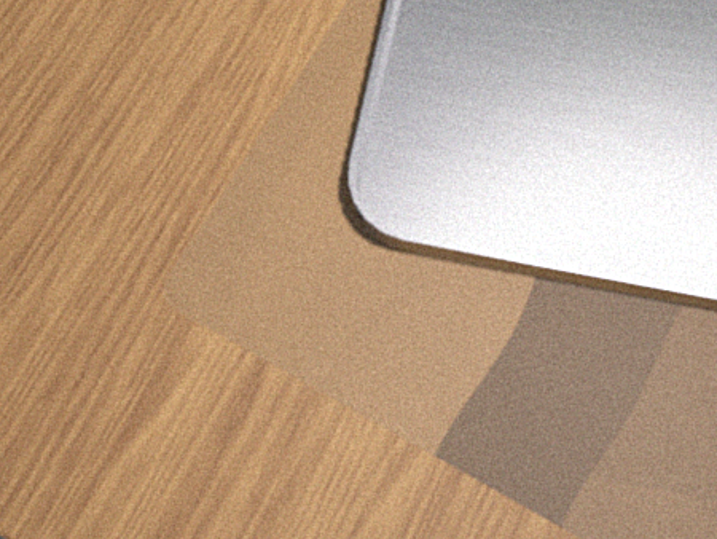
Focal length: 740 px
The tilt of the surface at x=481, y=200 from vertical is 90°.
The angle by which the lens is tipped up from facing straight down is 12°.
